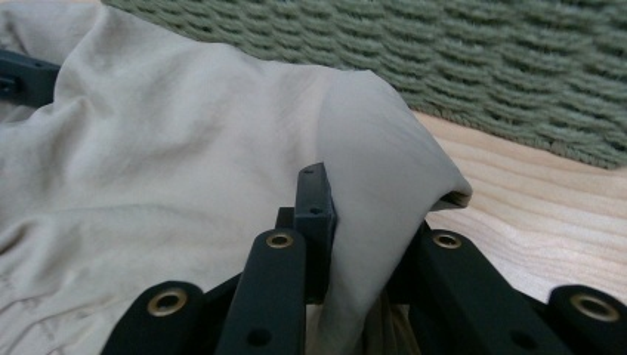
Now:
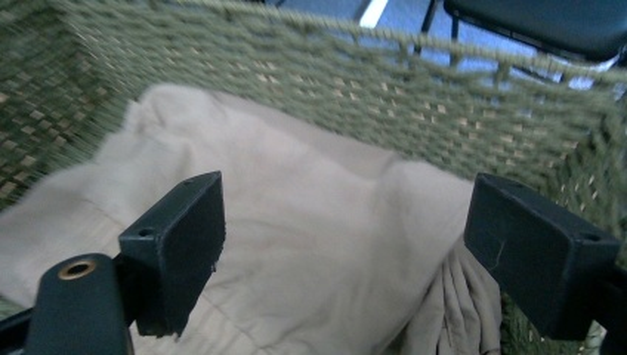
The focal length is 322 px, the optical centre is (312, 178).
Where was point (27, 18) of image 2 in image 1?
out of view
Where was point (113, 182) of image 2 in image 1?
out of view
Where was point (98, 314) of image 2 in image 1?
on the gripper
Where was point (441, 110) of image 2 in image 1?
out of view
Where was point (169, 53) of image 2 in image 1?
out of view
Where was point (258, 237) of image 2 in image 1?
out of view
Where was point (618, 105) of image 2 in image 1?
out of view
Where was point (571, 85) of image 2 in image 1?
out of view
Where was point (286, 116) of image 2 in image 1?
out of view
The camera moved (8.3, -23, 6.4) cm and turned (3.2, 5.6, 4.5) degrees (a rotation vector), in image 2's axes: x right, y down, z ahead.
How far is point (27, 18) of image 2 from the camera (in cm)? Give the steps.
Same point in image 1: out of view, so can't triangulate
Depth by eye ≈ 23.1 cm
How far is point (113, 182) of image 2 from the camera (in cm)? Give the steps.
Same point in image 1: out of view, so can't triangulate
Depth by eye ≈ 18.9 cm
